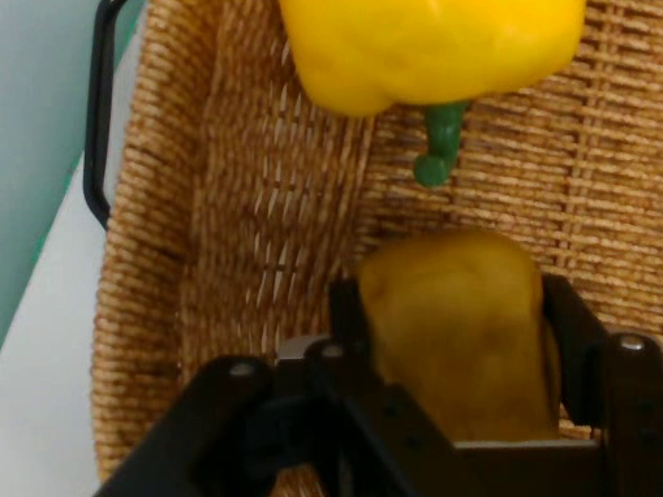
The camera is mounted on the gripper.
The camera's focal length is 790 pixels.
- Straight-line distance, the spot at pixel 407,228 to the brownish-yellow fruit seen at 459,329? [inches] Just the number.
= 2.1
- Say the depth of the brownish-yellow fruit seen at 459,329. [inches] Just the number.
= 7.0
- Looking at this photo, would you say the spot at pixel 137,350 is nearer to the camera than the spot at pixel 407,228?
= Yes
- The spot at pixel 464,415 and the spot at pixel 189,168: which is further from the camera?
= spot at pixel 189,168
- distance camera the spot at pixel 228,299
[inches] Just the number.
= 8.7
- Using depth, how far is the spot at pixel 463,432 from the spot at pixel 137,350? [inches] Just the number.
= 3.1
